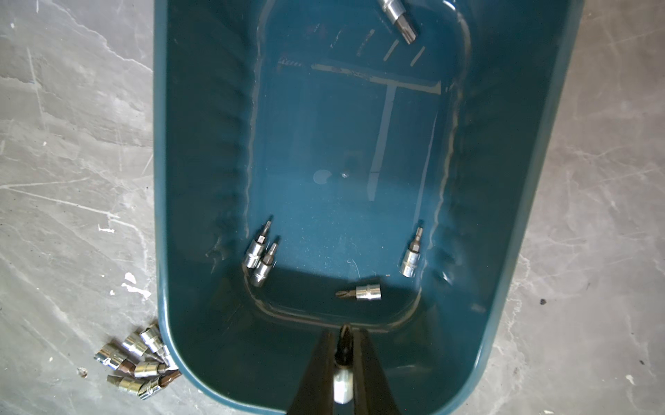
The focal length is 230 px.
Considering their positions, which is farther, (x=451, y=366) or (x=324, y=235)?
(x=324, y=235)

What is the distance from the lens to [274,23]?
0.485ft

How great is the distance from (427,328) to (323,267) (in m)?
0.08

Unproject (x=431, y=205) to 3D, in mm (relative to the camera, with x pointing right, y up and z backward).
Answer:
(65, 1, -163)

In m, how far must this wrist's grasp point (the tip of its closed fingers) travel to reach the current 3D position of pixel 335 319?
0.09

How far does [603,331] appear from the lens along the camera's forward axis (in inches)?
7.20

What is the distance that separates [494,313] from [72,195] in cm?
29.3

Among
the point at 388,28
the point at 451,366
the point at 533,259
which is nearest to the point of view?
the point at 451,366

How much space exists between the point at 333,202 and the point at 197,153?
88 mm

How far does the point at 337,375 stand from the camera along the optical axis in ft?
0.30

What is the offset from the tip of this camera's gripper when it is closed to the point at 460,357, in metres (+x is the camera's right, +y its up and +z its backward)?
(0.063, -0.022, -0.026)

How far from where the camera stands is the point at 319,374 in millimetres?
69

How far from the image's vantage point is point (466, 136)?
142mm

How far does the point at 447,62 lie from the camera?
0.15 meters

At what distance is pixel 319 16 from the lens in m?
0.15

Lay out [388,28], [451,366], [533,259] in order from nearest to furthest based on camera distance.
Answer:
[451,366]
[388,28]
[533,259]

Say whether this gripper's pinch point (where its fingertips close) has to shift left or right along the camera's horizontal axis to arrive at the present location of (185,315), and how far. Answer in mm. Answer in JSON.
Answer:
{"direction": "left", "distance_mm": 87}

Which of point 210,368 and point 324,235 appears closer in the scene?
point 210,368

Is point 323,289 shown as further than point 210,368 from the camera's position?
Yes

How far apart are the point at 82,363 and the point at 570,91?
435 mm

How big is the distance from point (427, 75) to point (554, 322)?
0.661ft

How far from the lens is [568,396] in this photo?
194 millimetres

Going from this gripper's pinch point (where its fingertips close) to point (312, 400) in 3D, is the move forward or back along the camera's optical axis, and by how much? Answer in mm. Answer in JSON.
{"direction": "back", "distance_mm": 34}

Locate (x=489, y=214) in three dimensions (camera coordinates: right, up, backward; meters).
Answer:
(0.074, -0.003, -0.115)

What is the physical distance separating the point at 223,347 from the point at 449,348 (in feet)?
0.44

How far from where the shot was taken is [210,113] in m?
0.13

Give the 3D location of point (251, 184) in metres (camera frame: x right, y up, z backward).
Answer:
(-0.062, 0.016, -0.168)
